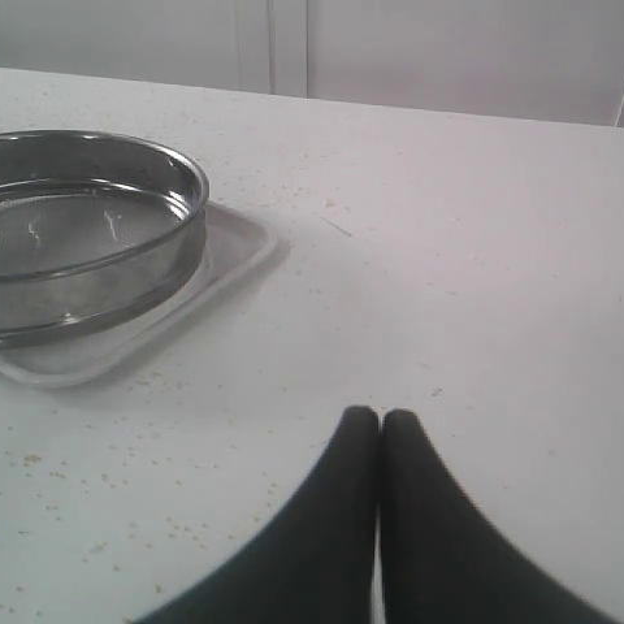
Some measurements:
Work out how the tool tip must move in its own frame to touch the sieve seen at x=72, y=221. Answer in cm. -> left by 21.7, down by 4.8, forward by 35.2
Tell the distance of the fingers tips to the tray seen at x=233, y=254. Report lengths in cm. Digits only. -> 35.9
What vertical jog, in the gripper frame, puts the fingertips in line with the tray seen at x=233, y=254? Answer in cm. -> down by 6.8
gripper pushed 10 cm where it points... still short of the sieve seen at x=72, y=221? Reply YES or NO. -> YES
